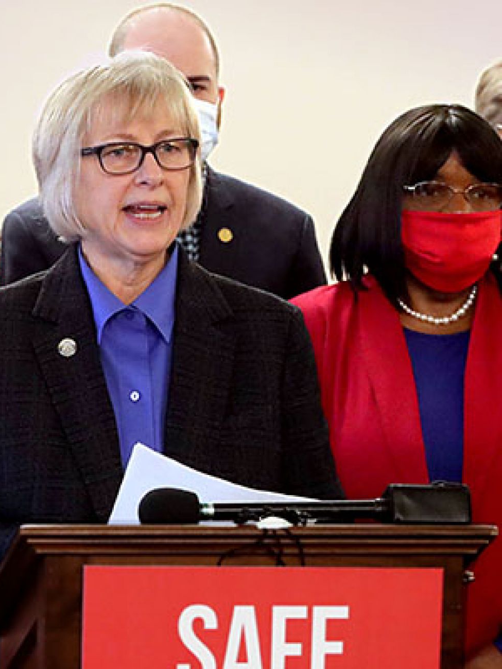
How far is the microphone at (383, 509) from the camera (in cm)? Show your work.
Edges: (138, 505), (471, 503)
Real size parallel to the image plane ≈ 33.4 cm
Size in pixels = √((471 − 138)² + (505 − 503)²) = 333 px
Focal length ≈ 2730 px
Depth = focal length × real size / size in pixels = 2730 × 33.4 / 333 = 273.8 cm
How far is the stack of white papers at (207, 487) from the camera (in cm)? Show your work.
Edges: (136, 444), (313, 500)
Real size parallel to the image plane ≈ 19.5 cm
Size in pixels = √((313 − 136)² + (500 − 444)²) = 186 px
Depth = focal length × real size / size in pixels = 2730 × 19.5 / 186 = 286.2 cm
